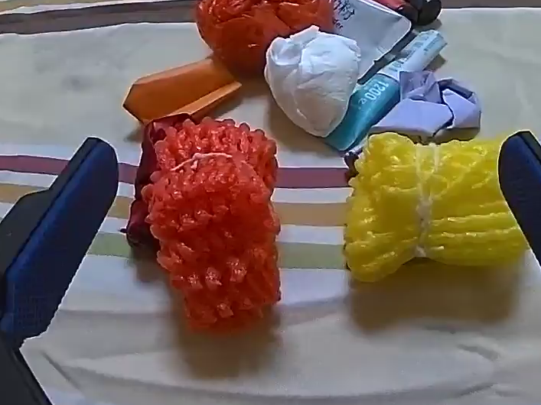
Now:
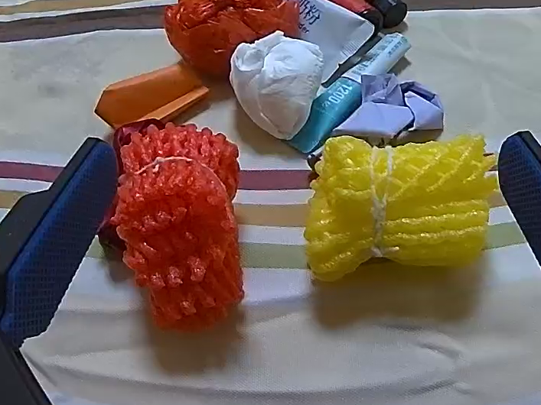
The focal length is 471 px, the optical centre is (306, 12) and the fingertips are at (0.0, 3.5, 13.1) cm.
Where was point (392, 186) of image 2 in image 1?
[438, 184]
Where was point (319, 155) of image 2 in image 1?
[358, 152]
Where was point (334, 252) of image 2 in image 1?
[377, 252]
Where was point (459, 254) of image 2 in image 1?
[503, 254]
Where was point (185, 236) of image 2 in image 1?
[224, 235]
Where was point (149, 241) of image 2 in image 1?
[186, 241]
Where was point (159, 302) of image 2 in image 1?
[193, 304]
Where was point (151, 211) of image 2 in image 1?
[189, 209]
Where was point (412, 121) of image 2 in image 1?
[451, 119]
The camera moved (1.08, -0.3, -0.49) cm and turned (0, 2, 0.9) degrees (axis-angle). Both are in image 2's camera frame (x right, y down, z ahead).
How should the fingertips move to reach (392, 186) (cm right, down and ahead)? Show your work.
Match in image 1: (438, 184)
Lens distortion: too large to triangulate
Depth ≈ 15.6 cm
Right of the camera ≈ 3.0 cm
Down from the camera ≈ 6.2 cm
Offset = (right, down, depth) − fingertips = (3.0, 6.2, 15.6) − (0.0, 3.5, 13.1) = (3.0, 2.7, 2.5) cm
If I closed now, would that point be between the fingertips? no
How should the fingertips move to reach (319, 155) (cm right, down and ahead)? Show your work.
Match in image 1: (358, 152)
Lens distortion: small
Without the rotation = (358, 152) rotated by (0, -2, -0.9) degrees = (344, 151)
Disparity in x = 344 − 319 = 25 px
Pixels from centre = 344 − 306 = 38 px
Depth = (focal length × move right − pixels from centre × move ahead) / disparity = (471 × 1.08 − 38 × (-0.49)) / 25 = (508.68 − (-18.62)) / 25 = 527.3 / 25 = 21.1 cm
Right of the camera ≈ 0.6 cm
Down from the camera ≈ 6.6 cm
Offset = (right, down, depth) − fingertips = (0.6, 6.6, 21.1) − (0.0, 3.5, 13.1) = (0.6, 3.1, 8.0) cm
If I closed now, would that point be between the fingertips? no
